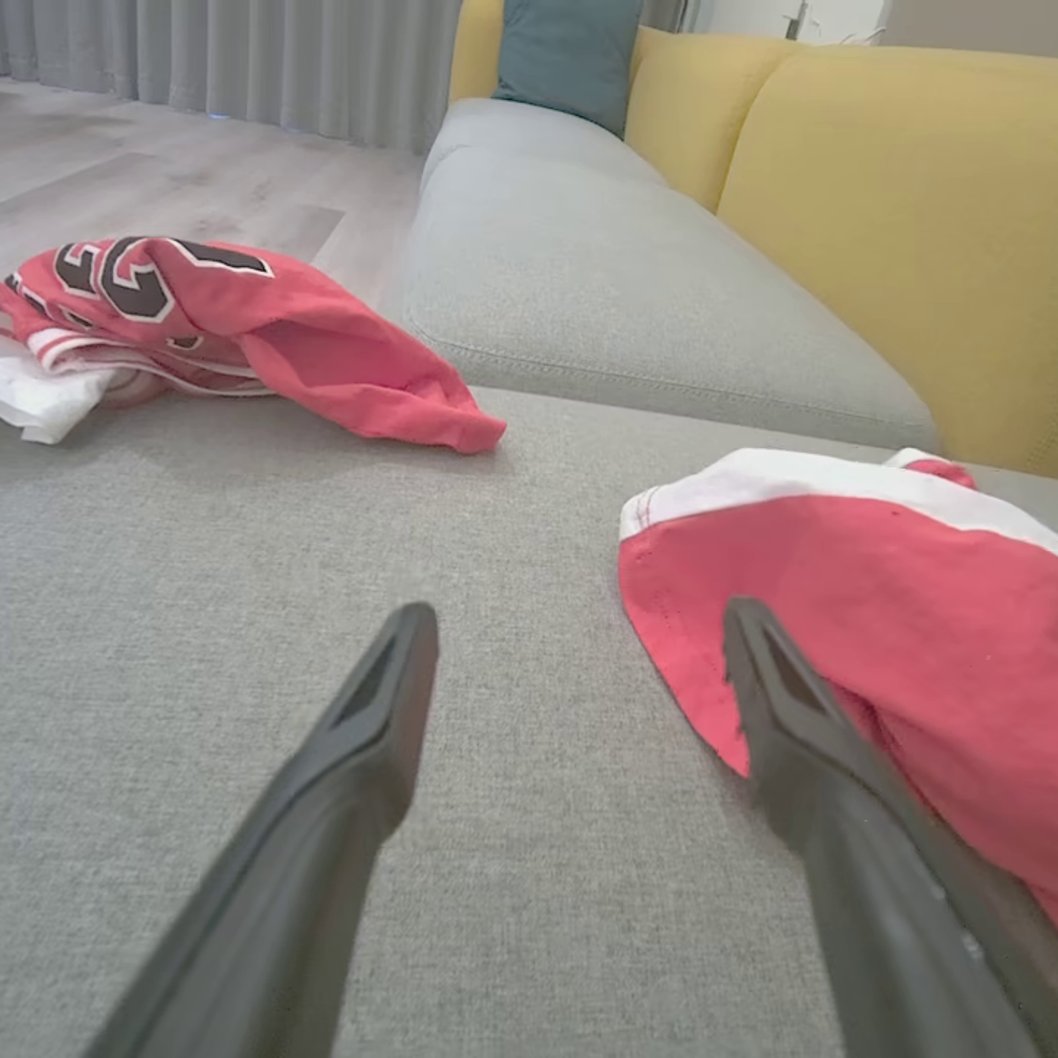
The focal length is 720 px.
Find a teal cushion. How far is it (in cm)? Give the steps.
Pixel: (569, 58)
Edge pixels: (500, 50), (629, 69)
Size in the image = sqrt((629 - 500)^2 + (69 - 50)^2) = 130 px
True size ≈ 44.1 cm
Distance = focal length * true size / size in the image = 720 * 44.1 / 130 = 244.2 cm
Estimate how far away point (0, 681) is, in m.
0.202
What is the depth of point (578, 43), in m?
2.349
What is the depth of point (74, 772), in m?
0.185
